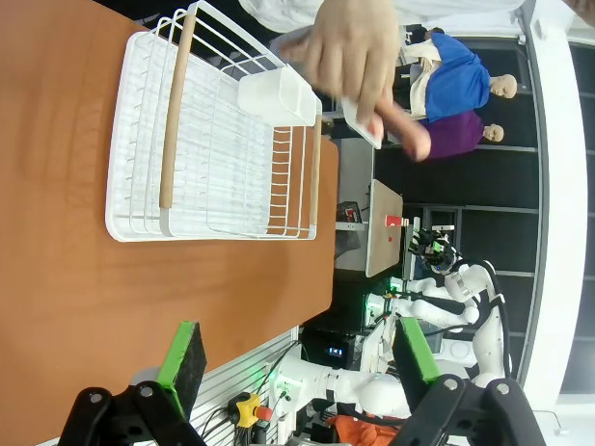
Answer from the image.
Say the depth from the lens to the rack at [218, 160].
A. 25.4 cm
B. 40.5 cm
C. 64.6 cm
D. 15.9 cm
C
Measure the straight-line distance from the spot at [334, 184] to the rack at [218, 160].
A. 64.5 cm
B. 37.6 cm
A
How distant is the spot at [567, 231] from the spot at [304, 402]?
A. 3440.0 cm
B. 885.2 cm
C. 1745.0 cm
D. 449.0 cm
D
